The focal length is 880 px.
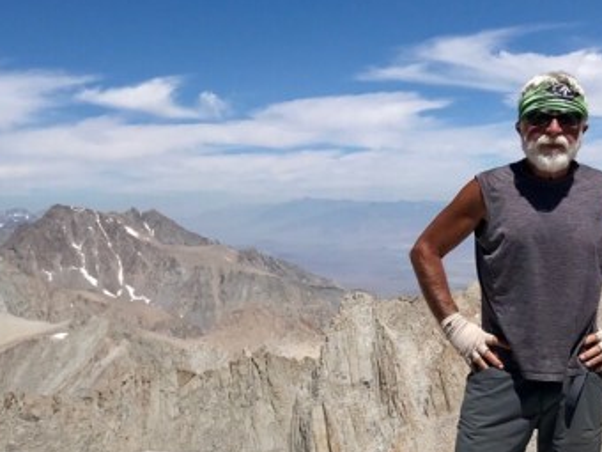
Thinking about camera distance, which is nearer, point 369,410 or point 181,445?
point 369,410

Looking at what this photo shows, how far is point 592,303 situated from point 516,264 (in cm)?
45

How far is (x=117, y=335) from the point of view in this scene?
230 ft

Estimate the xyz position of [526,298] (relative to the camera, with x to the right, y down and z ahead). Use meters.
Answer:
(1.16, 0.38, 4.51)

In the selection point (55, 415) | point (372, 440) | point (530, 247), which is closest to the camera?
point (530, 247)

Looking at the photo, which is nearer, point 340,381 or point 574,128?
point 574,128

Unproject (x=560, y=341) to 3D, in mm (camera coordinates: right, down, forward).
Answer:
(1336, 597, 4497)

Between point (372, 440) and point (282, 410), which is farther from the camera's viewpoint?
point (282, 410)

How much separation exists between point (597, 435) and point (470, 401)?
0.75m

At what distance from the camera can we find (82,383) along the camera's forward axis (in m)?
61.2

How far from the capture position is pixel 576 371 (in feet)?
15.0

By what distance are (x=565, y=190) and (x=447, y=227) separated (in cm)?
64

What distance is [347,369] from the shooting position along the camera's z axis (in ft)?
67.7

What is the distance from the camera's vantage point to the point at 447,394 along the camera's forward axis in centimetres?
1968

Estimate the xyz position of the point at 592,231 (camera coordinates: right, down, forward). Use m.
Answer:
(1.49, 0.04, 4.52)

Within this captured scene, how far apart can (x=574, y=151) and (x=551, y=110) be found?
0.90 ft

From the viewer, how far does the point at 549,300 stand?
4492 mm

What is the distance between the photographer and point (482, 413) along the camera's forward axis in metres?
4.59

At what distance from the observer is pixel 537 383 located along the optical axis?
15.1 ft

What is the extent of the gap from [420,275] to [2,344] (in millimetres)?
78465

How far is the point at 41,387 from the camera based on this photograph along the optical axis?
6485 cm

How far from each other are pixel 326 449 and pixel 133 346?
48.1m

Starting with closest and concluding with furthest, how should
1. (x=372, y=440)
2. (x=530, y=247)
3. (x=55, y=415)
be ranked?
1. (x=530, y=247)
2. (x=372, y=440)
3. (x=55, y=415)
